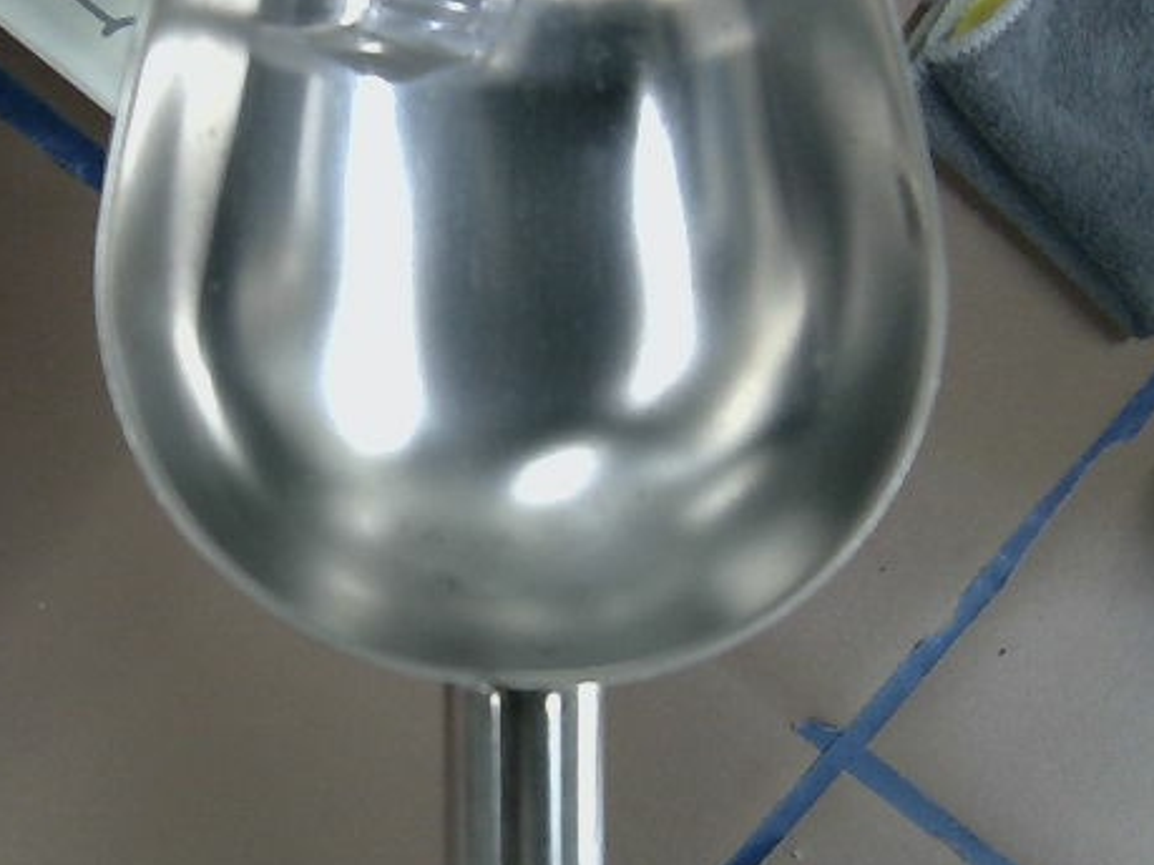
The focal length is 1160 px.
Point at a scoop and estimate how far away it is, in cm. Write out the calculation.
Position in the image: (524, 315)
Opposite edges: (129, 435), (918, 435)
Size in the image = 918 - 129 = 789 px
Real size ≈ 10.3 cm
Distance = focal length · real size / size in the image = 1160 · 10.3 / 789 = 15.1 cm
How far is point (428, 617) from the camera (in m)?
0.124
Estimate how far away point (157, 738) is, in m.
0.335
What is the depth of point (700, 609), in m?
0.128
